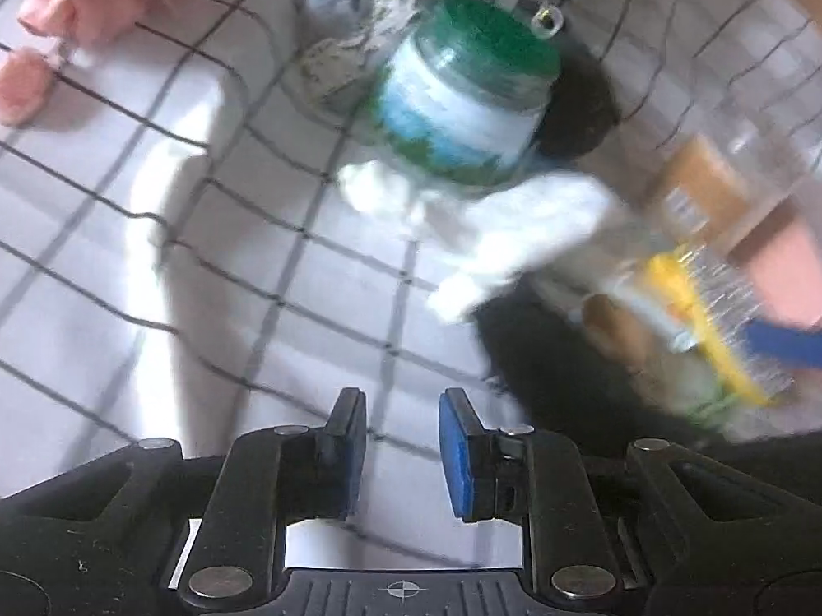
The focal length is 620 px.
Query: open gripper how much for the green-lidded jar, in cm?
Result: 7.5 cm
Query: distance from camera to the green-lidded jar, in cm?
Result: 26.1 cm
